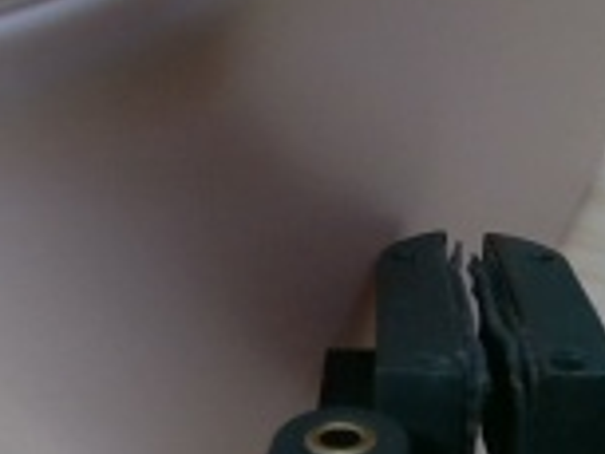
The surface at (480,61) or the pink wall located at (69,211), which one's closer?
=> the pink wall located at (69,211)
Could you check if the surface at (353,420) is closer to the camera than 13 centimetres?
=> yes
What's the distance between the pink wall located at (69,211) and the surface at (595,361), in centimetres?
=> ~4.7 centimetres
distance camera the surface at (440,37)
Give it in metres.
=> ~0.091 metres
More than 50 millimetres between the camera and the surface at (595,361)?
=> yes
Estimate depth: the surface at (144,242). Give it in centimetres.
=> ~7.3 centimetres
